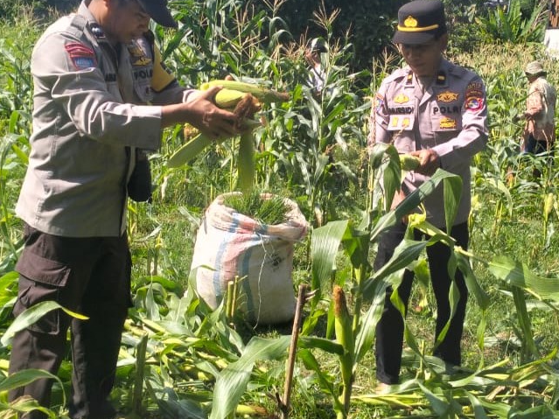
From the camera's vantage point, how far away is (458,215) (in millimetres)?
3302

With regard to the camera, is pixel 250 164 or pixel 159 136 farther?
pixel 250 164

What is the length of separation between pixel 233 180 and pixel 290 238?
100cm

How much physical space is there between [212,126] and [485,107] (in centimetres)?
141

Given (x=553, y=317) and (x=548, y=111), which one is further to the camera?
(x=548, y=111)

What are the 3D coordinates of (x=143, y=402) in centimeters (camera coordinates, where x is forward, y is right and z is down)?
(320, -60, 86)

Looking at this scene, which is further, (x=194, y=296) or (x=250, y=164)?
(x=194, y=296)

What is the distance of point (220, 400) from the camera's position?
1.83 meters

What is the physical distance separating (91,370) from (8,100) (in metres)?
4.07

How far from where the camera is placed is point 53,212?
268 cm

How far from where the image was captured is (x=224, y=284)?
167 inches

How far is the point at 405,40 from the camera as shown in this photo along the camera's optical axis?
3.21m

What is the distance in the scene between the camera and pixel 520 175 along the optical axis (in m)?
7.74

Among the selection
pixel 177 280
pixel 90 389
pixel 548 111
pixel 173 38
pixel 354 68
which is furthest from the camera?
pixel 354 68

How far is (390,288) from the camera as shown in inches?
129

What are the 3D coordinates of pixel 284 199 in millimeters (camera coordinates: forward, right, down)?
(4614, 36, -63)

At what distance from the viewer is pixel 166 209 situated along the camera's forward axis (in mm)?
6225

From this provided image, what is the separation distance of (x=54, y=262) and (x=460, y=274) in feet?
6.34

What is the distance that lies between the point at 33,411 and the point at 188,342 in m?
0.84

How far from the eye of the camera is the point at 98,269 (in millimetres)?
3021

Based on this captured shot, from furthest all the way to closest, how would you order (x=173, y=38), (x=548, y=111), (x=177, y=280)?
1. (x=548, y=111)
2. (x=173, y=38)
3. (x=177, y=280)

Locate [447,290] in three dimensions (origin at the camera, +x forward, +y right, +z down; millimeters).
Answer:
(3447, 828, 401)

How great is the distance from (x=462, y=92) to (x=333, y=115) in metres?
2.21
